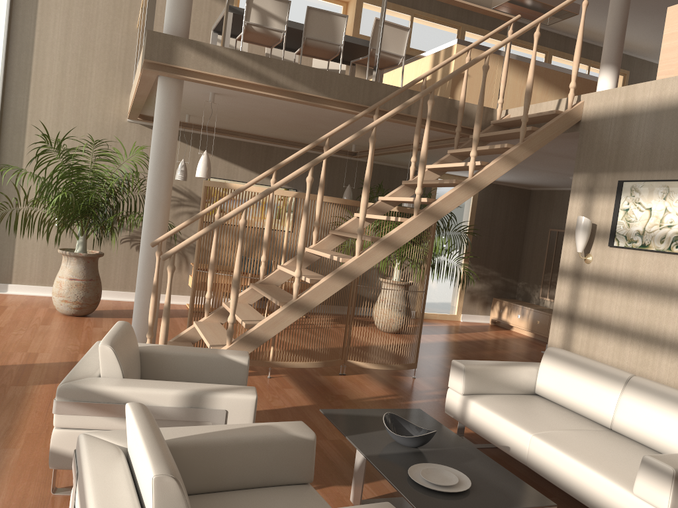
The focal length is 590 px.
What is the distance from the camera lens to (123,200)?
701 centimetres

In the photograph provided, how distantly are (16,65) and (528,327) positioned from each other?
7.93 m

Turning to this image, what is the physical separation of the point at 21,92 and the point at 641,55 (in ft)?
33.3

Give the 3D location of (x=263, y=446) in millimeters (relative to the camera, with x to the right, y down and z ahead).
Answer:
(-293, 752, 2288)

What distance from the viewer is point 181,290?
8.17 metres

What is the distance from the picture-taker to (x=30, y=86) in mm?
7246

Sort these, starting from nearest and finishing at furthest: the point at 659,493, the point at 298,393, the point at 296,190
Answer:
the point at 659,493, the point at 298,393, the point at 296,190

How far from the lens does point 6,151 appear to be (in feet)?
23.7

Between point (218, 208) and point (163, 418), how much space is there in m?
2.28

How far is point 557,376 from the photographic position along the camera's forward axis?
13.3 ft

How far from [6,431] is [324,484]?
186cm

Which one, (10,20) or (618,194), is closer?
(618,194)

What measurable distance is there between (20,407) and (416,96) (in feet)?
11.1

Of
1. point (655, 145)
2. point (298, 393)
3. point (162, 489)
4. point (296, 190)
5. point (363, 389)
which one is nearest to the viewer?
point (162, 489)

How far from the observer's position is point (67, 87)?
7398 mm

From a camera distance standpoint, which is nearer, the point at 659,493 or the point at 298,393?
the point at 659,493

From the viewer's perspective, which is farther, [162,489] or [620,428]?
[620,428]

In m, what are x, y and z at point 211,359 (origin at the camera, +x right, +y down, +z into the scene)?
(-0.75, 0.62, 3.43)

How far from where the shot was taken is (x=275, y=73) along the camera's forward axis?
4.85m

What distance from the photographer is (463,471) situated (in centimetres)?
289

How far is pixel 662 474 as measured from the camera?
2.57m

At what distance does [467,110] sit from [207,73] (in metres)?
2.44

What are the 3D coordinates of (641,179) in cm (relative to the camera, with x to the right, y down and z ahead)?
(213, -53, 414)
